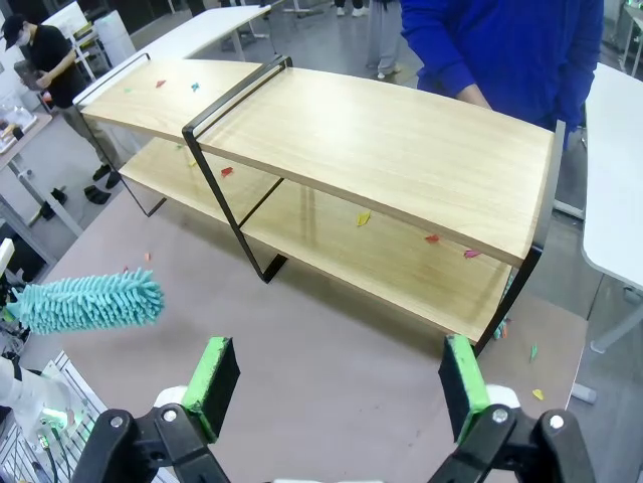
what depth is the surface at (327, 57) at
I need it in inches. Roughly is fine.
118 inches
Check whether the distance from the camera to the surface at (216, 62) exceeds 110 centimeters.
no
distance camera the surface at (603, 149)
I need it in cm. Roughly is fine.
77 centimeters
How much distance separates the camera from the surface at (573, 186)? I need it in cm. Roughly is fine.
153 centimeters
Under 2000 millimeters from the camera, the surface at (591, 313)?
yes
